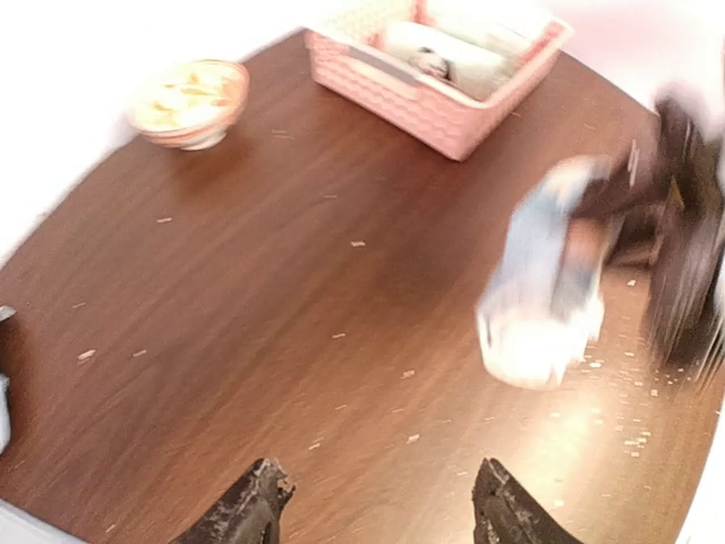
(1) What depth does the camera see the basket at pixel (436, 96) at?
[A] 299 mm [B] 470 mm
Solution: A
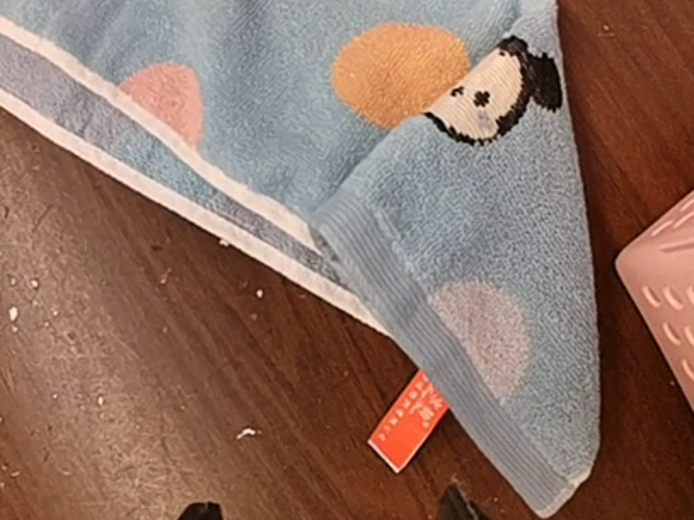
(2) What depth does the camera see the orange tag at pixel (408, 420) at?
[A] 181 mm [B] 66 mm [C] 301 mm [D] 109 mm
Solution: A
